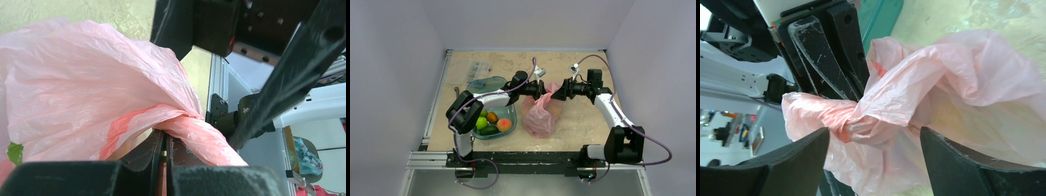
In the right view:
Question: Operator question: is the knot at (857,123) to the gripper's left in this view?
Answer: Yes.

